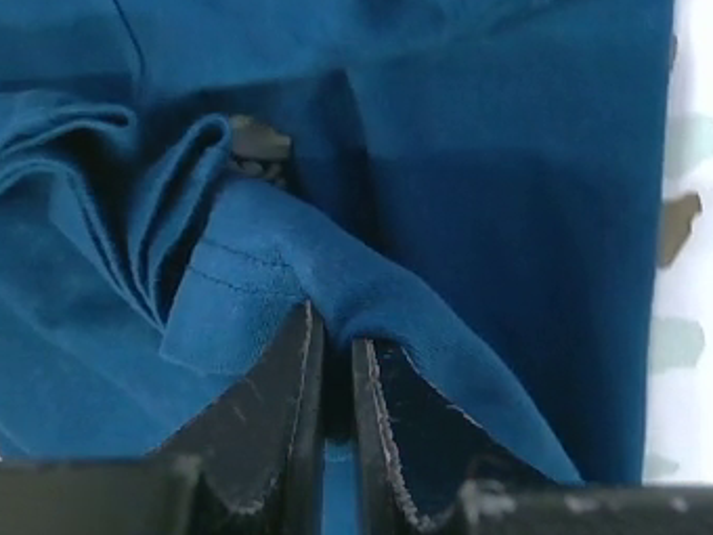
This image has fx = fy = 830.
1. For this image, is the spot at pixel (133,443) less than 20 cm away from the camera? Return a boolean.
false
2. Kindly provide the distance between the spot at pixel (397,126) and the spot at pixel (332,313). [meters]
~0.067 m
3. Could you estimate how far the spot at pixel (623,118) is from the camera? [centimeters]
The spot at pixel (623,118) sits about 16.6 cm away.
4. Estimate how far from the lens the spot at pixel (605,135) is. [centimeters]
I'd say 16.9 cm.
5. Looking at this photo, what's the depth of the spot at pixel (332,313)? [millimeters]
Estimated at 134 mm.
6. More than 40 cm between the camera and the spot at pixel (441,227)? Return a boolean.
false
